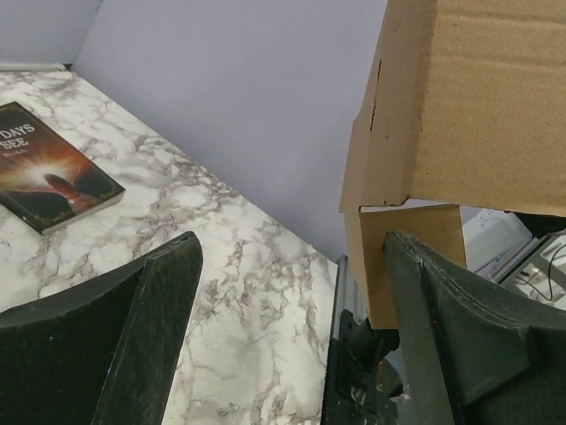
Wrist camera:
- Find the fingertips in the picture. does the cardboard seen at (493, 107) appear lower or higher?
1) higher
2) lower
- 1
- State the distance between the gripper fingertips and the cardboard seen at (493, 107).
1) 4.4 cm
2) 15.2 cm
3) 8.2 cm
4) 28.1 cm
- 3
